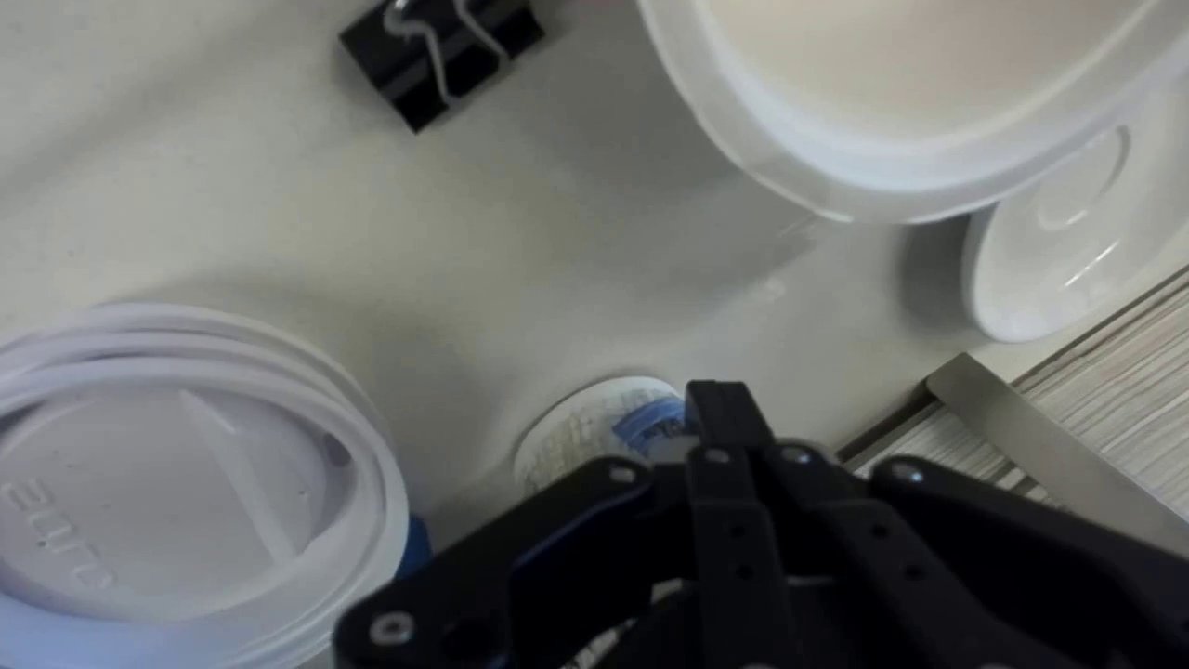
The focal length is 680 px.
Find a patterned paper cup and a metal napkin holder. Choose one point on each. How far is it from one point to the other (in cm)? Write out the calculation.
Patterned paper cup: pixel (576, 433), depth ≈ 19.6 cm
Metal napkin holder: pixel (1059, 455), depth ≈ 24.3 cm
Gap across the image ≈ 17.1 cm
Depth gap = 24.3 - 19.6 = 4.7 cm
Straight-line distance = √(gap across the image² + depth gap²) = √(17.1² + 4.7²) = 17.7 cm
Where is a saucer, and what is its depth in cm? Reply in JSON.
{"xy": [1067, 238], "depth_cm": 24.3}
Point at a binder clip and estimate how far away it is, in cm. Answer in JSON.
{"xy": [441, 56], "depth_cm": 11.8}
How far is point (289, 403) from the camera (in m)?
0.13
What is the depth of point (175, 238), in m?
0.13
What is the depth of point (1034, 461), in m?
0.24
